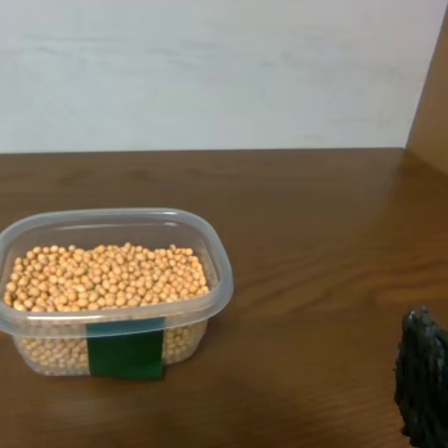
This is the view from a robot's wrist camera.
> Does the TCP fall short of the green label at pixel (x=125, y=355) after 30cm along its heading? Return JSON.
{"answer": false}
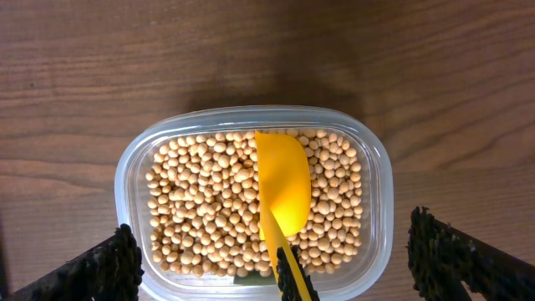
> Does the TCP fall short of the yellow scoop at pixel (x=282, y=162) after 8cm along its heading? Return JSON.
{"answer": false}
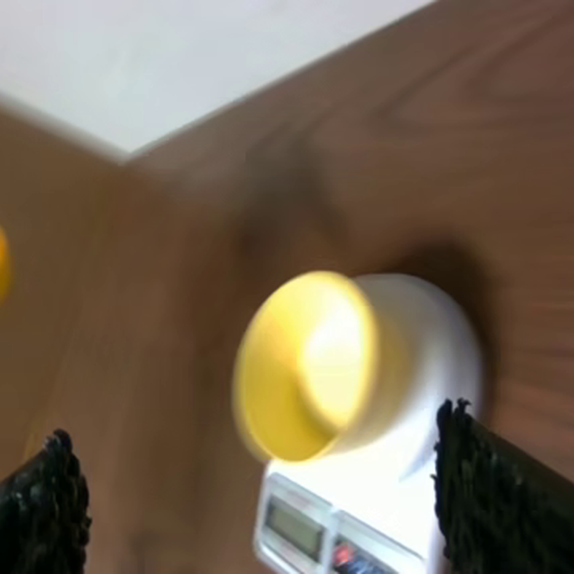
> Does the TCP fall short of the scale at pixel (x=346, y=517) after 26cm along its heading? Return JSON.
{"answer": false}
